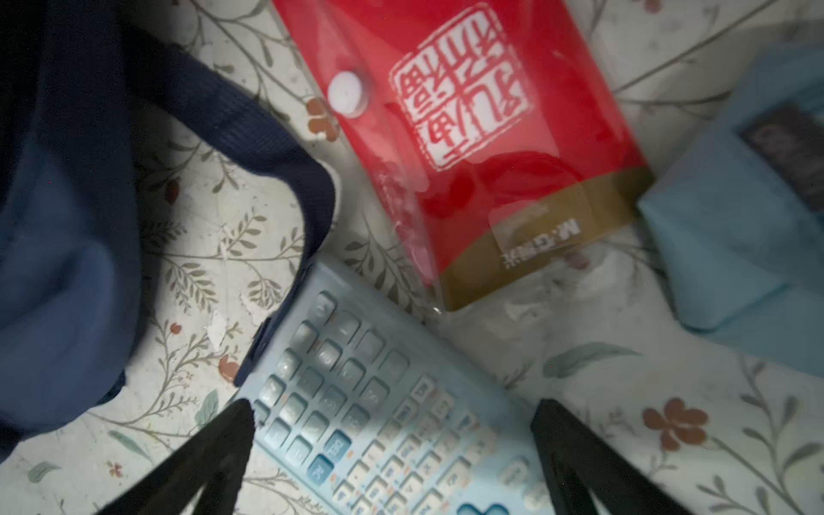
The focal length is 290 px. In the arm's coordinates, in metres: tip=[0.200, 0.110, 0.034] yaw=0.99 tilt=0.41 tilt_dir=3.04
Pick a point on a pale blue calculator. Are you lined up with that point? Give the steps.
Pale blue calculator: pixel (356, 356)
Going straight down, the gripper lands at: (401, 394)
Offset right in the picture ~ -0.018 m
Offset up in the picture ~ 0.012 m
Picture right, in the arm's axes = (cos(yaw), sin(yaw)) = (cos(0.99), sin(0.99)) = (0.549, 0.836)
Picture up, in the arm's axes = (-sin(yaw), cos(yaw)) = (-0.836, 0.549)
Move = offset right * picture right + offset up * picture up = -0.018 * (0.549, 0.836) + 0.012 * (-0.836, 0.549) = (-0.020, -0.008) m
New position = tip + move = (0.200, 0.110) + (-0.020, -0.008) = (0.180, 0.102) m
Distance to move = sqrt((-0.020)**2 + (-0.008)**2) = 0.022 m
Lined up (within 0.02 m)? 0.022 >= 0.02, so no
